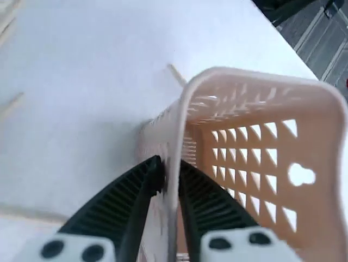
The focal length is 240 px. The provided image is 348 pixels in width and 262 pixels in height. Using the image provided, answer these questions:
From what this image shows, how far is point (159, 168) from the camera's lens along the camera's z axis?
12.3 centimetres

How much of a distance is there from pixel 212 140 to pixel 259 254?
0.587 feet

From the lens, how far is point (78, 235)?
7.7cm

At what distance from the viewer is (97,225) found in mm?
83

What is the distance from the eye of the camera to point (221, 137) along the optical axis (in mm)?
235

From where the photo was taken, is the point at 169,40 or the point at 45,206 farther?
the point at 169,40

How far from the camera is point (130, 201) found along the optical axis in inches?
3.81

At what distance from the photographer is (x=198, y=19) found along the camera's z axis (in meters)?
0.276

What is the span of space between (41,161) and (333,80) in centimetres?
136.9

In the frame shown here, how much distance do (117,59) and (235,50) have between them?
0.451 ft

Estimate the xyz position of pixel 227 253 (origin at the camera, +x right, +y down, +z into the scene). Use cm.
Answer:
(1.4, 3.5, 7.0)

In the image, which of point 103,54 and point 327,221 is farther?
point 103,54

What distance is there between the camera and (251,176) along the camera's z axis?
0.195m

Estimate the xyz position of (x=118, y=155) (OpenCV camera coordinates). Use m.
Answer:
(-0.057, 0.023, 0.231)

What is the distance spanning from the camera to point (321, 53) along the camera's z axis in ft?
3.933

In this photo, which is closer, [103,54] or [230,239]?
[230,239]

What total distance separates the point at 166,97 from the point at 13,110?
0.134 metres

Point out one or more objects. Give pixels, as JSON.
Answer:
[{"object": "basket", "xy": [255, 137]}]
